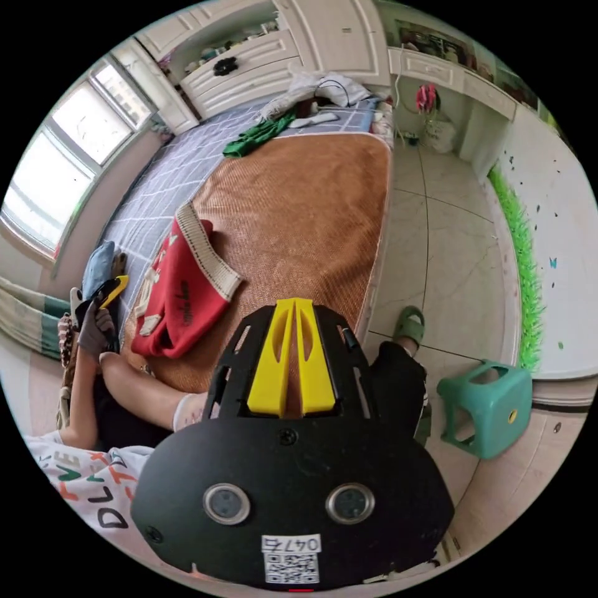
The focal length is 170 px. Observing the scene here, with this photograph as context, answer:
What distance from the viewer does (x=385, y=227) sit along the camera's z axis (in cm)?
35.6

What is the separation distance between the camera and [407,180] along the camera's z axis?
1002 millimetres

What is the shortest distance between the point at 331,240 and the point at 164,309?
1.535 ft

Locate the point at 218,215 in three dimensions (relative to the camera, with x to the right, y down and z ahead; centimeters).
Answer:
(-27.3, -29.5, 49.5)

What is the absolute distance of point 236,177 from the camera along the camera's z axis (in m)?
0.54

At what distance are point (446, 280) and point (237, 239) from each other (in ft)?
3.54

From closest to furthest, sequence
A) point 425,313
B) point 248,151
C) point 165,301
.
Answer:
1. point 165,301
2. point 248,151
3. point 425,313

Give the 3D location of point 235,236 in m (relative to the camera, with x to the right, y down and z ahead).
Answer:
(-0.181, -0.188, 0.439)

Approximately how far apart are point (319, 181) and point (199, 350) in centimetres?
55.2

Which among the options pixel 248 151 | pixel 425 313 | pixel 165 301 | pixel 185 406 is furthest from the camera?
pixel 425 313

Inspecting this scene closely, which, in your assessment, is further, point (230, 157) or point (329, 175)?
point (230, 157)

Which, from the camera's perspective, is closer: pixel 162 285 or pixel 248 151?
pixel 162 285

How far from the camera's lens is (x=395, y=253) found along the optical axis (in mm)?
923

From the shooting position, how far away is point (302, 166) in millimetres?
472

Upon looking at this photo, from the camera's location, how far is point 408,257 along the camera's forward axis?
89.7cm

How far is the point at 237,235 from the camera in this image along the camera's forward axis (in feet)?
1.44

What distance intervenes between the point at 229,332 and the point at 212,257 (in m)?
0.20

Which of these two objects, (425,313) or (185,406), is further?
(425,313)

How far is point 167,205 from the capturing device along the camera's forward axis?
664 millimetres

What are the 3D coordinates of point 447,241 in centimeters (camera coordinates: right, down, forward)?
(93.3, -40.7, 84.3)

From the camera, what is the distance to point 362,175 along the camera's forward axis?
405mm

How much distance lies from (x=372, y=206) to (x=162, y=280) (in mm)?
613

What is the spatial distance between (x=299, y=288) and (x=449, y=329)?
91.7 cm
